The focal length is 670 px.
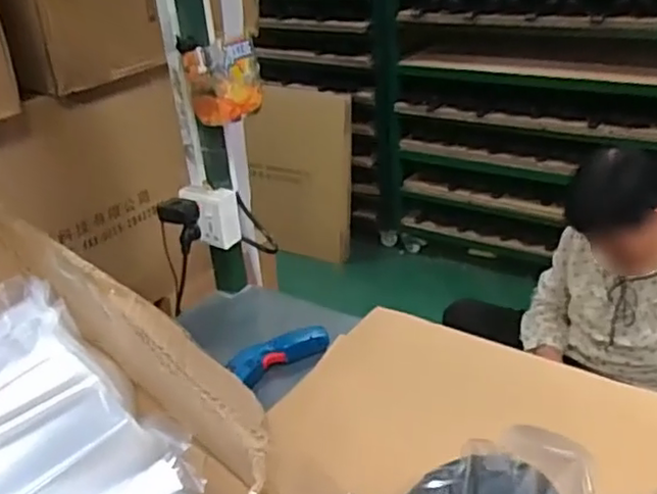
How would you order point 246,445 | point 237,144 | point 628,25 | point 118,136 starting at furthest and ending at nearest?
1. point 628,25
2. point 118,136
3. point 237,144
4. point 246,445

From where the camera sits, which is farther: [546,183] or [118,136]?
[546,183]

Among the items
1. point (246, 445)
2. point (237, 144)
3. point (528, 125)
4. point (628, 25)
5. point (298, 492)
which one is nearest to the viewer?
point (246, 445)

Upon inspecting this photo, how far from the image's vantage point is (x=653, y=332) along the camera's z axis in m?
1.392

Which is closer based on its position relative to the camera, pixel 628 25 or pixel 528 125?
pixel 628 25

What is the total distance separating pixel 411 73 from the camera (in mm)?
2366

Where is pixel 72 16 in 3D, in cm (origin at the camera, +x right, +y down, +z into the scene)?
(-41.8, -37.6, 109.1)

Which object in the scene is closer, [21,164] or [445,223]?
[21,164]

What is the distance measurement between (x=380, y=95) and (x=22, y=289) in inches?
74.45

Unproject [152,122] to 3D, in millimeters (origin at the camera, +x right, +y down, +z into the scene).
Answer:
(-348, -245, 1318)

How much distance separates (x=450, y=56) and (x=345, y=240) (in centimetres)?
83.5

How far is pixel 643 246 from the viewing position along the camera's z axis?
53.39 inches

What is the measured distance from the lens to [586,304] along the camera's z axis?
4.952 feet

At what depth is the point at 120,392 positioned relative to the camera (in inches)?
27.42

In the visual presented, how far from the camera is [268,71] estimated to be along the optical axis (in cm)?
240.1

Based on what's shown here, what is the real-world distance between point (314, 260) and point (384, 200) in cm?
36.7

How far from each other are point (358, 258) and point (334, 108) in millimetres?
657

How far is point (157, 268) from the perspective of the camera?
4.444 feet

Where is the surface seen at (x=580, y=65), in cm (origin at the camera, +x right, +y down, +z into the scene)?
(82.4, -59.1, 217.6)

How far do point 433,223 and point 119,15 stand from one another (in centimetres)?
166.0

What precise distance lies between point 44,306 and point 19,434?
0.520ft

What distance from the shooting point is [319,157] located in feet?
8.338

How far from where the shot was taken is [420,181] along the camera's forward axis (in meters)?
2.561
